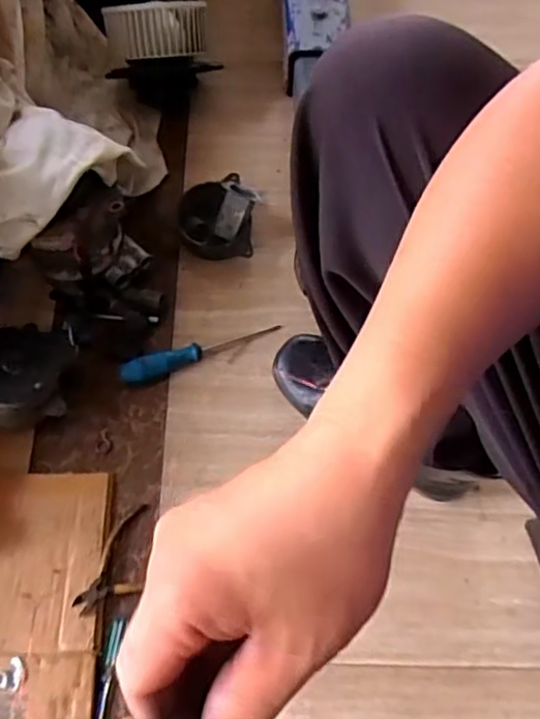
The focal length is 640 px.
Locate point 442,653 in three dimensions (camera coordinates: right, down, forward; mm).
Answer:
(169, 287, 684)

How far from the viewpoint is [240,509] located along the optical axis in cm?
23.6

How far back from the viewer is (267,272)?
0.815 meters

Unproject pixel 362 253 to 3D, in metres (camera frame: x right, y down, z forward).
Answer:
(0.058, -0.067, 0.401)

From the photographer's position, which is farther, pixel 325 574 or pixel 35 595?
pixel 35 595

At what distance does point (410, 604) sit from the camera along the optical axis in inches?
27.74

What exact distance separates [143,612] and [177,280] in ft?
2.021

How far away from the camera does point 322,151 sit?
370mm

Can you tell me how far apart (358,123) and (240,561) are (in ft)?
0.802

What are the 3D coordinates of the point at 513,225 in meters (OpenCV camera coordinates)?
(0.099, -0.055, 0.262)

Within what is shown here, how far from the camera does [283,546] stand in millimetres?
227

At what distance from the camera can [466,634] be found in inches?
27.20

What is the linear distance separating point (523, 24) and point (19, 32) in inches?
30.51

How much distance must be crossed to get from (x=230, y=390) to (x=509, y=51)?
71.0 centimetres

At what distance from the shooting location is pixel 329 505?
233mm

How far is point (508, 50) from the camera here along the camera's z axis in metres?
0.988

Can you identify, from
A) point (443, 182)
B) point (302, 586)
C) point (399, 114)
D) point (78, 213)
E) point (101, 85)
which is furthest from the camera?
point (101, 85)

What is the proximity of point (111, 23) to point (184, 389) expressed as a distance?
477 millimetres

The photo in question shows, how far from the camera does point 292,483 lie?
0.786 ft

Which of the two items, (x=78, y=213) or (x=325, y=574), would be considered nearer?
(x=325, y=574)

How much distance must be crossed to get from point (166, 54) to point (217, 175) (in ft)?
0.574

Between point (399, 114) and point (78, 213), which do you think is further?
point (78, 213)

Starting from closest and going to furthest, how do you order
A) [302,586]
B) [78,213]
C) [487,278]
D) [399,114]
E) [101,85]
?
[302,586], [487,278], [399,114], [78,213], [101,85]
